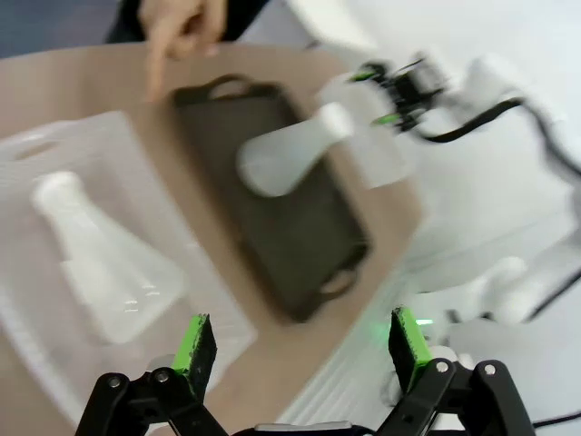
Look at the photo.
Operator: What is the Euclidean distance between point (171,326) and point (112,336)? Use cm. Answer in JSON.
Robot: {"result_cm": 7.5}
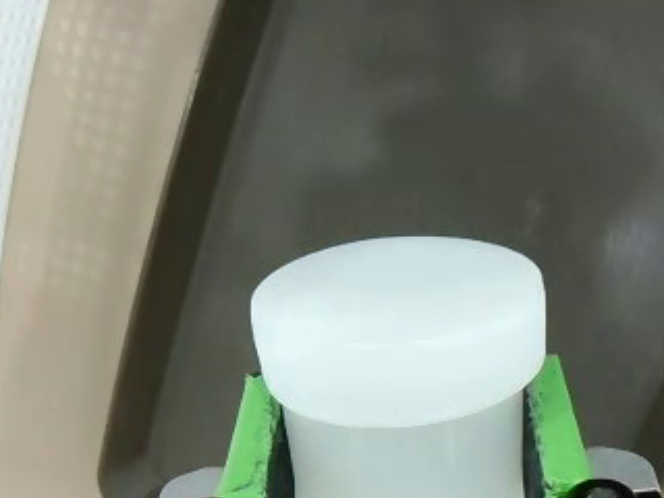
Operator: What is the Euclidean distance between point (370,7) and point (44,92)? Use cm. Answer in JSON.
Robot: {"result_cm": 19.1}
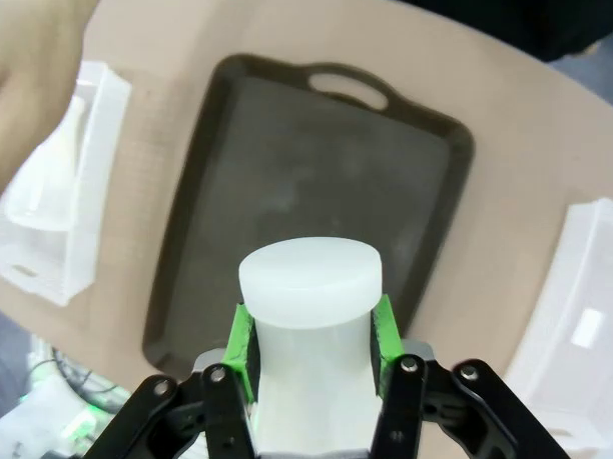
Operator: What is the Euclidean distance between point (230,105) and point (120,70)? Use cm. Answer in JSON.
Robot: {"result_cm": 17.2}
